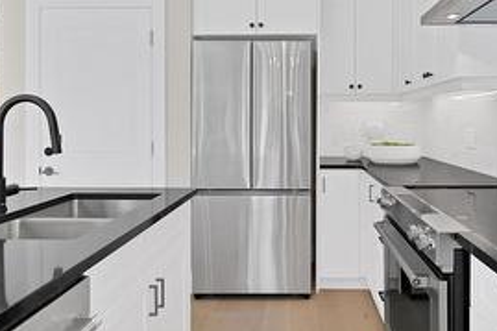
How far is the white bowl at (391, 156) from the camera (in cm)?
366.4
